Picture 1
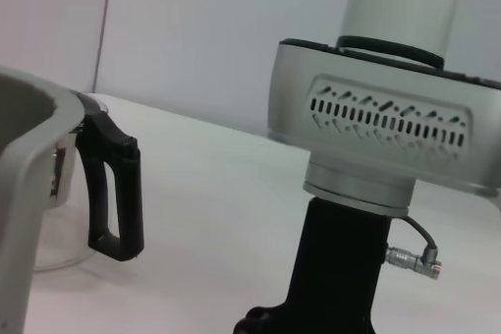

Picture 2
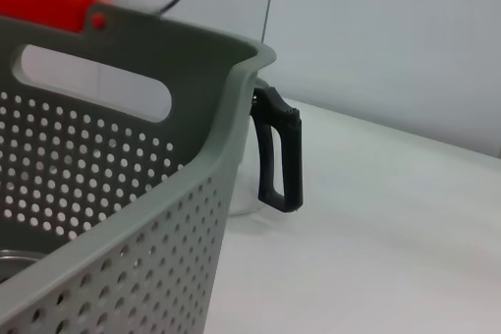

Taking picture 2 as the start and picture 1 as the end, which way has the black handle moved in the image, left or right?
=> left
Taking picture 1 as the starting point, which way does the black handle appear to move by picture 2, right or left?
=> right
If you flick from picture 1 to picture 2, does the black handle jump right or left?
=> right
